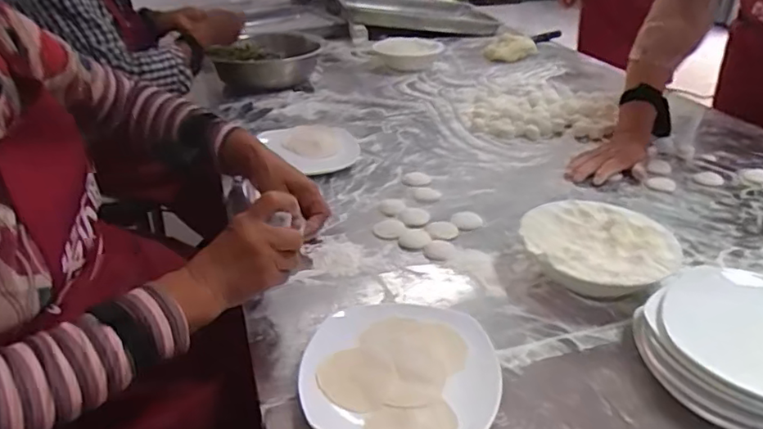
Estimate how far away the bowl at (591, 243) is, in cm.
69.6
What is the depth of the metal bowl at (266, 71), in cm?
137.2
